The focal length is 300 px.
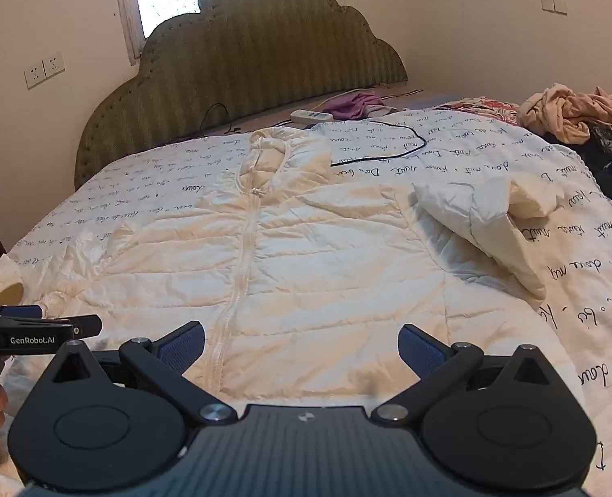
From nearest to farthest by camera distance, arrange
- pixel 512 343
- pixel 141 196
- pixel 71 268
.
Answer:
pixel 512 343
pixel 71 268
pixel 141 196

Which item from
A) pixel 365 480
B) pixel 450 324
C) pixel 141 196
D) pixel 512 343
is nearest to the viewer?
pixel 365 480

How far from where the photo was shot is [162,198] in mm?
523

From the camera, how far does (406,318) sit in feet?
0.688

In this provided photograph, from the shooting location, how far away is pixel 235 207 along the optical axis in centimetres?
40.3

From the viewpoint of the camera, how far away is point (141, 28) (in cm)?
85.7

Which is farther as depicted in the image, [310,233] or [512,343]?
[310,233]

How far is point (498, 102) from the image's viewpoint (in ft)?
3.377

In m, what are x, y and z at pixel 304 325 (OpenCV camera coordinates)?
(-0.001, 0.058, 0.225)

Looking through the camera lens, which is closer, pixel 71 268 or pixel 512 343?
pixel 512 343

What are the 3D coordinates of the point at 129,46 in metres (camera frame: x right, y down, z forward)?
(-0.699, -0.809, 0.849)

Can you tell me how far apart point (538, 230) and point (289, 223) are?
0.312 metres

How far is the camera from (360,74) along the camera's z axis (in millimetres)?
1590

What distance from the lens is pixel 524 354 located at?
2.81 inches

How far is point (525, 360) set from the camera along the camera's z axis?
7.0cm

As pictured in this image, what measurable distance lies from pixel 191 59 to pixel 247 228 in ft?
3.453

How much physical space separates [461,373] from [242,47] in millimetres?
1423

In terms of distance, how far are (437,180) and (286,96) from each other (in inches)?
45.85

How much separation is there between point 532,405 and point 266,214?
356mm

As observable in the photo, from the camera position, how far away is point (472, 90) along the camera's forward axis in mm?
1563

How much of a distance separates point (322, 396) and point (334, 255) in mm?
158

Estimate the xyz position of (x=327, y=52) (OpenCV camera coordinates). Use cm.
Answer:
(11.9, -106.4, 138.8)

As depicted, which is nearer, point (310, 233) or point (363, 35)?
point (310, 233)
